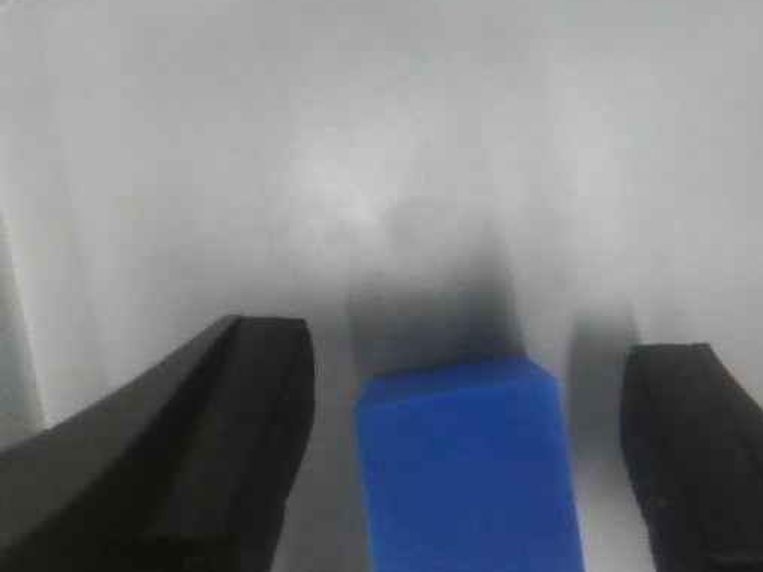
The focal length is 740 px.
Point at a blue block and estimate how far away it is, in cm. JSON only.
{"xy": [470, 500], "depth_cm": 12.3}
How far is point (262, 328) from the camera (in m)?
0.113
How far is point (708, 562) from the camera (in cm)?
7.7
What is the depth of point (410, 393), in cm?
13.0
